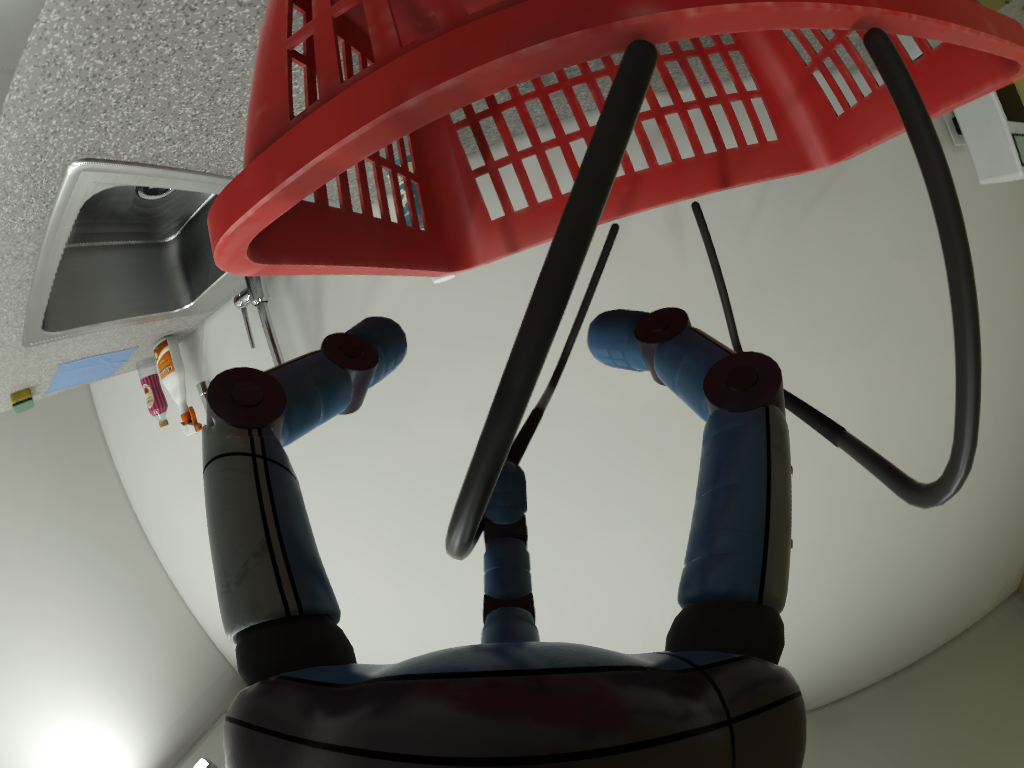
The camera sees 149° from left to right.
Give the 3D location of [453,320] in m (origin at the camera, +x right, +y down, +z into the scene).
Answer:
(-0.099, -0.108, 0.659)

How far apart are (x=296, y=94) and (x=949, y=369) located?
1142 mm

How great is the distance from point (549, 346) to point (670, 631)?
2.53 inches

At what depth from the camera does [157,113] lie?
0.183 meters

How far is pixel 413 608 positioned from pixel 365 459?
41.9 centimetres

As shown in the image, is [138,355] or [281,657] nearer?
[281,657]

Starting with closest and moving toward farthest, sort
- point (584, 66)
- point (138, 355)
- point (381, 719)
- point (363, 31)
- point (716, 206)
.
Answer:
point (381, 719) → point (363, 31) → point (584, 66) → point (716, 206) → point (138, 355)

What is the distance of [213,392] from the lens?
62 millimetres

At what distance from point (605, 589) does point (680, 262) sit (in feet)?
2.086

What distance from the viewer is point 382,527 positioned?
0.809m

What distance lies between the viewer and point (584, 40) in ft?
0.227

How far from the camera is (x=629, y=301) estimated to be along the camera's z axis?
1.923 feet

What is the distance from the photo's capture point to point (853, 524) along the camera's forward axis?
0.563 metres

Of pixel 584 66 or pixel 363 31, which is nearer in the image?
pixel 363 31

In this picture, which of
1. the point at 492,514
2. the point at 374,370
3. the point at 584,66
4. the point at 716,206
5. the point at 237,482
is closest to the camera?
the point at 237,482

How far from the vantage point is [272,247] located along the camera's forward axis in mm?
149

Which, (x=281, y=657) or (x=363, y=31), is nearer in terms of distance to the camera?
(x=281, y=657)

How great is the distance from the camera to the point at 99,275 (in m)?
0.448

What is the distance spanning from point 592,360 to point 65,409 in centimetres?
234.5

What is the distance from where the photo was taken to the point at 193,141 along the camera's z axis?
9.83 inches

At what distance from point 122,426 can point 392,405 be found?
153.1 cm

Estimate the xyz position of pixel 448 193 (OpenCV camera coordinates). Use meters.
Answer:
(-0.061, -0.184, 0.347)

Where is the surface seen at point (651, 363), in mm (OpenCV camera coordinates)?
(38, -6, 104)
